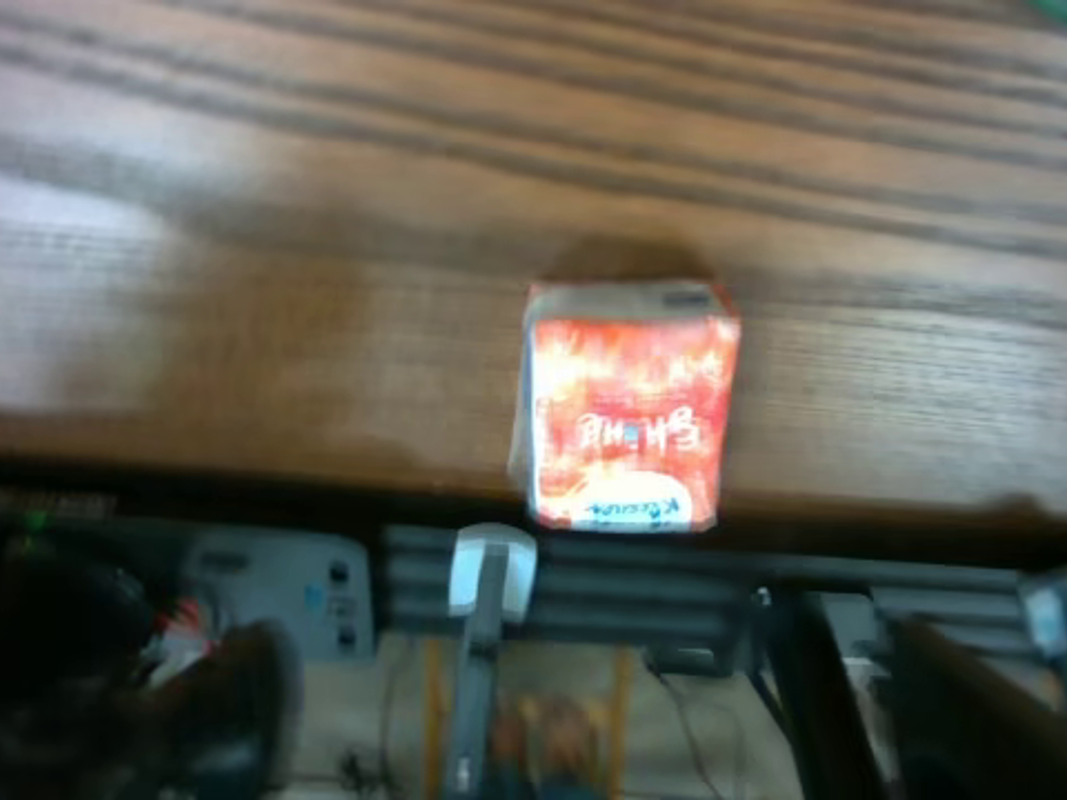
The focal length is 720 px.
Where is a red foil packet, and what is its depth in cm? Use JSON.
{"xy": [630, 343], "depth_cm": 18.0}
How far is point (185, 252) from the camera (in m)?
0.192
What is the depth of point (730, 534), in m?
0.252
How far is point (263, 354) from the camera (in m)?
0.211
